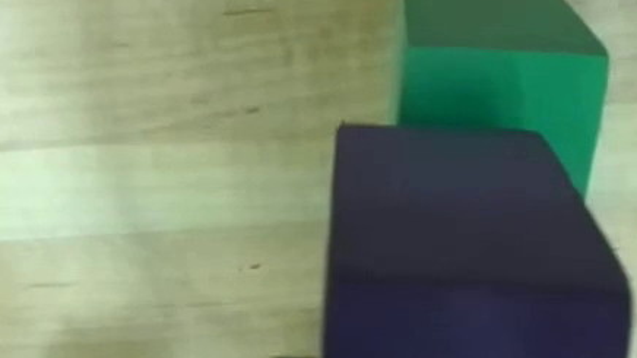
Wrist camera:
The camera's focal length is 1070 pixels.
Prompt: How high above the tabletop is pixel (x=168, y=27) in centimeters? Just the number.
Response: 0.0

